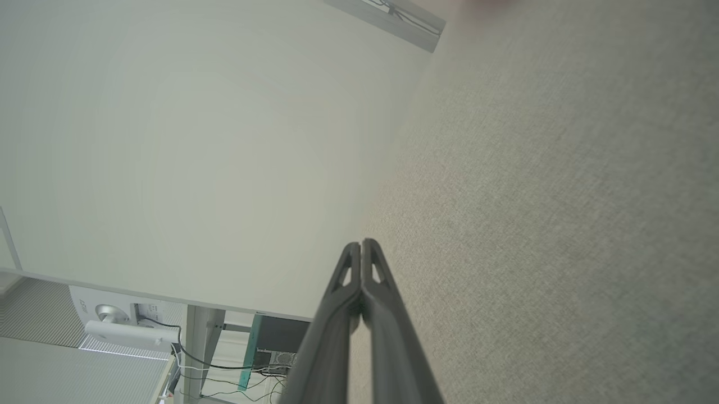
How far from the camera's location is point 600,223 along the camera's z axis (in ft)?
0.41

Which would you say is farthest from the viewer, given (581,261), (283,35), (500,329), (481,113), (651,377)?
(283,35)

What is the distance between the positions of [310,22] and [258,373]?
1.52 meters

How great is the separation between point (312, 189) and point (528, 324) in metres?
0.69

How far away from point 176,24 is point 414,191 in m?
0.62

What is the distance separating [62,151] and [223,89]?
41.3 centimetres

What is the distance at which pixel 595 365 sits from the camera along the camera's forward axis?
116 millimetres

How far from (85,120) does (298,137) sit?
0.48 m

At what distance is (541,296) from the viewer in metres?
0.14

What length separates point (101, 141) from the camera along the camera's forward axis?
635 mm

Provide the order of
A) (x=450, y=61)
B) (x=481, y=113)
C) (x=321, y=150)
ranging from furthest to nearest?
1. (x=321, y=150)
2. (x=450, y=61)
3. (x=481, y=113)

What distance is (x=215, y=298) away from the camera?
37.56 inches

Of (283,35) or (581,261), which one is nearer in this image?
(581,261)

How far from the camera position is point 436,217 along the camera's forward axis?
0.837 feet

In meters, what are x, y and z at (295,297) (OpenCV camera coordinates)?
(-0.230, 0.260, 0.989)

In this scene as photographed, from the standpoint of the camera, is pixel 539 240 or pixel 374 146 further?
pixel 374 146

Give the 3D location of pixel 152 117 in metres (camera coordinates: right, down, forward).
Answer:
(-0.480, -0.250, 0.630)

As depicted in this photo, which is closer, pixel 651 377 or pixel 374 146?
pixel 651 377

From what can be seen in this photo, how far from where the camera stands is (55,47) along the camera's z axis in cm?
51.5

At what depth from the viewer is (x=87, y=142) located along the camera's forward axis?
0.63 meters

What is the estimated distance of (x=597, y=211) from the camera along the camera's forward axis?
0.13 meters

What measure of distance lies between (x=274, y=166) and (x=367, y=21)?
1.327 ft

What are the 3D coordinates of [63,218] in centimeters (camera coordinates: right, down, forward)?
(-79.6, -1.8, 71.5)
